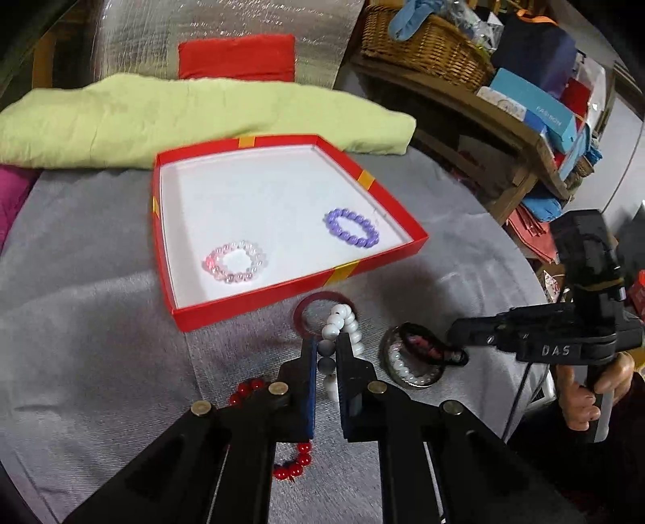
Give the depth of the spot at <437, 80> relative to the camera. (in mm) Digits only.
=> 480
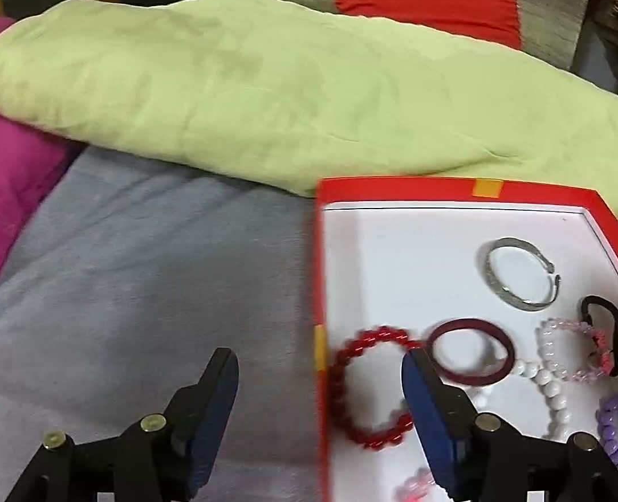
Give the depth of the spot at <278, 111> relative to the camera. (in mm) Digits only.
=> 249
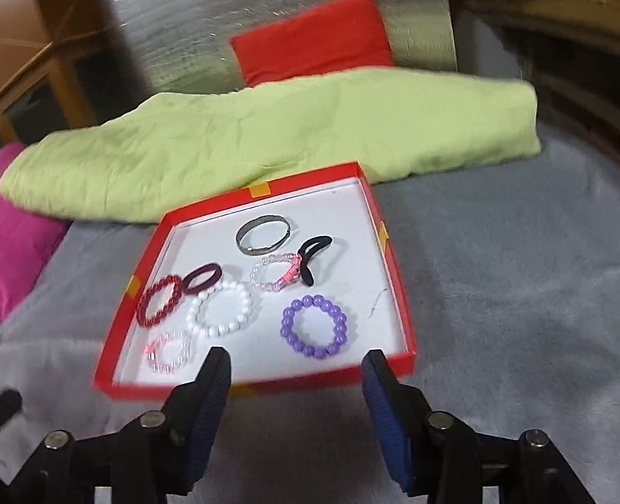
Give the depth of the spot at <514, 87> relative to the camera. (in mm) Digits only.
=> 358
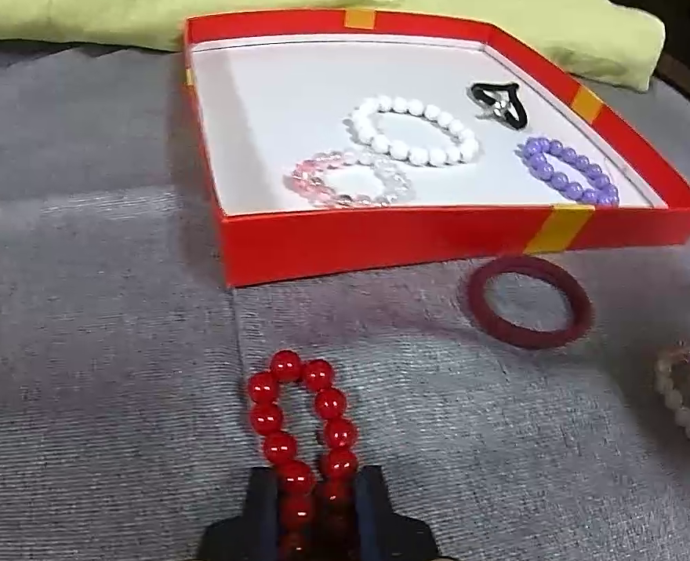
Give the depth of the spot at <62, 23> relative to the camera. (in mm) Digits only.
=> 293
